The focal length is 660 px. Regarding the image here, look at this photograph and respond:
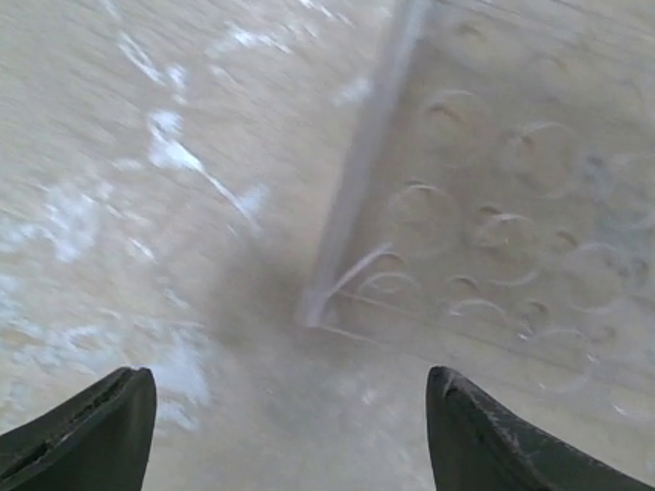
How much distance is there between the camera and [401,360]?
175mm

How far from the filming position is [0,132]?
168 millimetres

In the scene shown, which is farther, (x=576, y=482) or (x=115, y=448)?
(x=115, y=448)

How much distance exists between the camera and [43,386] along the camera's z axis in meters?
0.185

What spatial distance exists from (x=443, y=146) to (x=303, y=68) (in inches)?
1.51

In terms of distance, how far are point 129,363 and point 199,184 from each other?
0.055 m

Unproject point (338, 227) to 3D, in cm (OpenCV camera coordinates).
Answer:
(0.3, -0.5, 16.8)

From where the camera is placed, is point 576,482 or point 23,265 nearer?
point 576,482

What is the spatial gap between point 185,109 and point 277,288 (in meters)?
0.051

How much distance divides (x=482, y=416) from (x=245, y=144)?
90 mm

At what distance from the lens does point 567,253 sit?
0.165 metres

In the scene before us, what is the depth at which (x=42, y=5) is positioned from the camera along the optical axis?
0.160m

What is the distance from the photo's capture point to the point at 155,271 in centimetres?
17.4

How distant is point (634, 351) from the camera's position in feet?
0.556

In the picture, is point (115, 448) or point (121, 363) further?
point (121, 363)

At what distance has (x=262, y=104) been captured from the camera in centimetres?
16.2

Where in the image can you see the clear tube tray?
[612,268]

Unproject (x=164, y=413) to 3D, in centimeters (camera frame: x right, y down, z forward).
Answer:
(-4.6, 4.8, 18.4)
